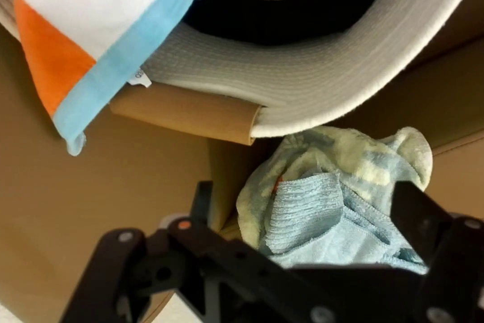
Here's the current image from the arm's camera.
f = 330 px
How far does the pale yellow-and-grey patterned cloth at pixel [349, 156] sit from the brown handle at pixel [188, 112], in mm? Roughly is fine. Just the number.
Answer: 181
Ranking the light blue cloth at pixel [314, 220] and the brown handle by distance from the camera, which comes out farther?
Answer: light blue cloth
